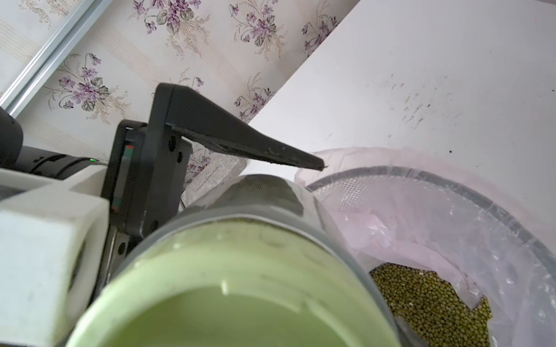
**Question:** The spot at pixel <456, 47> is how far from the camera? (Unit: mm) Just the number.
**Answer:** 576

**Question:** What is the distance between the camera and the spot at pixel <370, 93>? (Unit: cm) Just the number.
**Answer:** 61.6

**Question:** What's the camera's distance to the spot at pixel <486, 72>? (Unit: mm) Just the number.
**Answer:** 538

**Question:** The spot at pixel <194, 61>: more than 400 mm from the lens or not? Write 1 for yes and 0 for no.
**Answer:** 1

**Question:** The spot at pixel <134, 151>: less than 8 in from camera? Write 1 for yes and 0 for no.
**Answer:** 1

